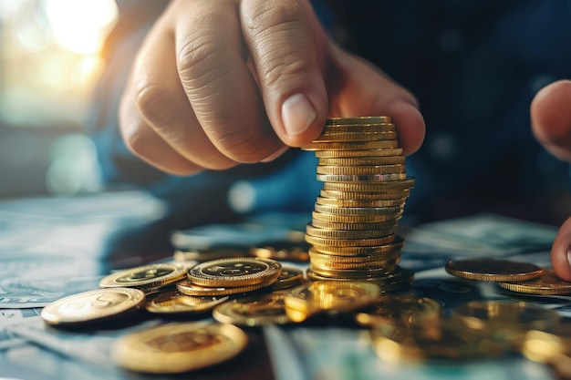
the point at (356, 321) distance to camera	0.16 m
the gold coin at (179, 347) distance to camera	0.15 m
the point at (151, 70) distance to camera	0.21 m
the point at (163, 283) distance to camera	0.18 m
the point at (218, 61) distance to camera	0.19 m
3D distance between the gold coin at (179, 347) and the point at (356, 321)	0.04 m
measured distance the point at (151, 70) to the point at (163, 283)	0.06 m
